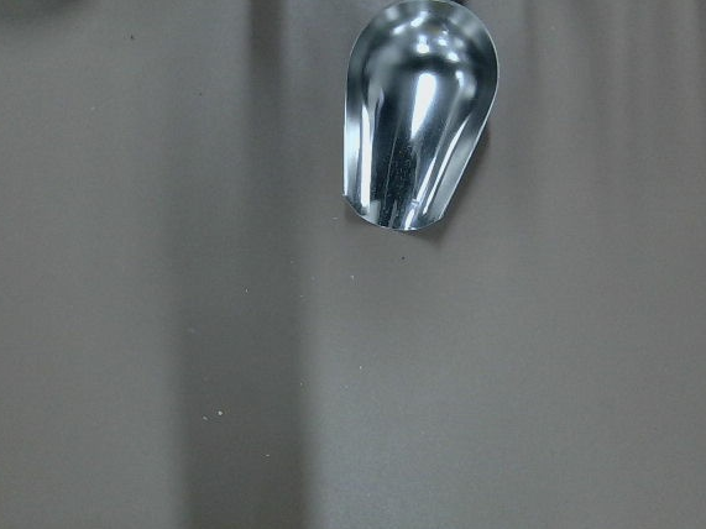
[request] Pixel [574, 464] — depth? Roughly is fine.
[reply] 390mm
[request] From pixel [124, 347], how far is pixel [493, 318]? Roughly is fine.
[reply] 259mm
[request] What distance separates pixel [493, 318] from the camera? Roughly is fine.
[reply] 395mm
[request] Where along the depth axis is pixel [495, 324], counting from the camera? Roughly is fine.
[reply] 395mm
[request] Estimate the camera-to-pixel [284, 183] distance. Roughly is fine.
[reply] 404mm
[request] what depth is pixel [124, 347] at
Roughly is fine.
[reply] 405mm
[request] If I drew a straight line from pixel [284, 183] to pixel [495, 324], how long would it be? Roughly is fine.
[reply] 177mm
